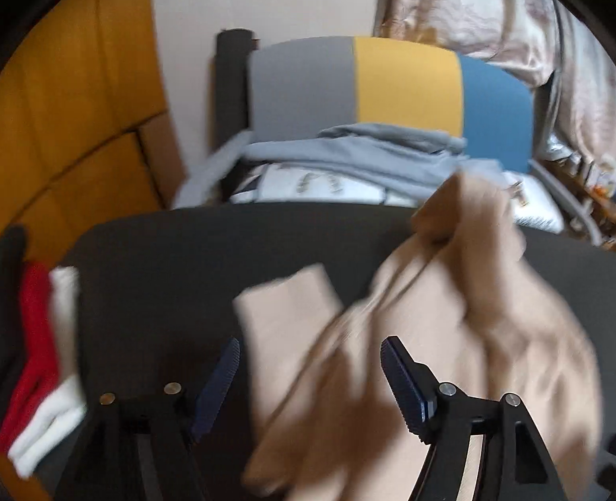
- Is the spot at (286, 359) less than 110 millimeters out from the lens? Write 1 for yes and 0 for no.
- 0
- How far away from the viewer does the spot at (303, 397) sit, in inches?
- I'd estimate 6.5 inches.
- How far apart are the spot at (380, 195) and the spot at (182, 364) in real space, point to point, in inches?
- Looks like 21.6 inches.
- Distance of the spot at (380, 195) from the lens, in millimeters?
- Approximately 586 millimeters.
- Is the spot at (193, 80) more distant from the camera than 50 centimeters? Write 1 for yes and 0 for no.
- 1
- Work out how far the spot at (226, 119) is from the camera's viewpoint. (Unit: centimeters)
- About 86.1 centimeters from the camera.
